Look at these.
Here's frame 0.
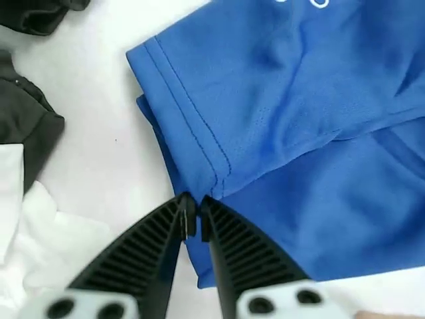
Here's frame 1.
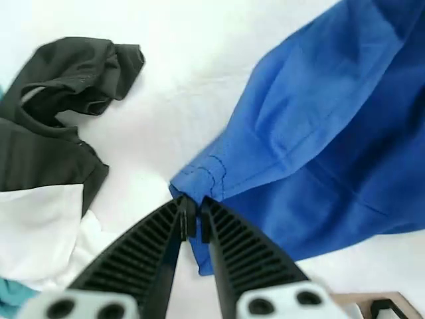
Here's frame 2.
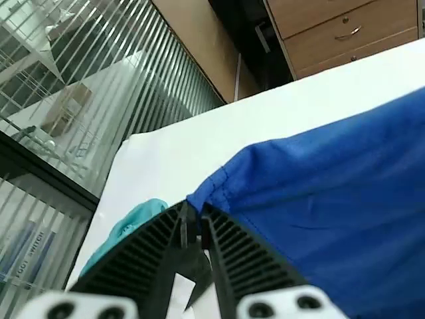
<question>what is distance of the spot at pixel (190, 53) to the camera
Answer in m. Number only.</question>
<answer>1.473</answer>
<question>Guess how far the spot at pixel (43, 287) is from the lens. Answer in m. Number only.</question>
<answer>0.566</answer>
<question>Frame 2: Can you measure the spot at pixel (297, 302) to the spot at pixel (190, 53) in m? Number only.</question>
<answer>1.510</answer>
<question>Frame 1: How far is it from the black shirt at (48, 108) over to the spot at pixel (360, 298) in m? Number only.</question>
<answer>0.318</answer>
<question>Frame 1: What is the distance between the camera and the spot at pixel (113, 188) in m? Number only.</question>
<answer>0.303</answer>
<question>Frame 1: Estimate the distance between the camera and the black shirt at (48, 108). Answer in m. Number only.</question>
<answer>0.267</answer>
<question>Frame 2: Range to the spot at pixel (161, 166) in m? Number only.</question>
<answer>0.633</answer>
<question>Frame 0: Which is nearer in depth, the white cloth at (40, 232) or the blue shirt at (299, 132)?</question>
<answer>blue shirt</answer>
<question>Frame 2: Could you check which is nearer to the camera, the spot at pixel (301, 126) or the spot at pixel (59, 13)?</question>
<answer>spot at pixel (301, 126)</answer>
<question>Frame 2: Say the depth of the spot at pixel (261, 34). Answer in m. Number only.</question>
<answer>2.386</answer>
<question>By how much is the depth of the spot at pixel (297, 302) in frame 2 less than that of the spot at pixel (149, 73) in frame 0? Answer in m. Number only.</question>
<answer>0.083</answer>
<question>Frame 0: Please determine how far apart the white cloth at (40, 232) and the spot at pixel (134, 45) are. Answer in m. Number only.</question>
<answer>0.139</answer>
